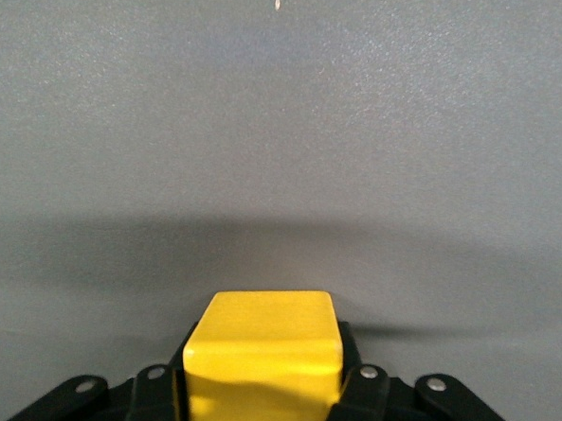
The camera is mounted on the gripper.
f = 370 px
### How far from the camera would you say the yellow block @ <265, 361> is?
113 mm

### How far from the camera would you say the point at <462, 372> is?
162 mm

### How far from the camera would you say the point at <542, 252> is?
154 mm

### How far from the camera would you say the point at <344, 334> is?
142 mm

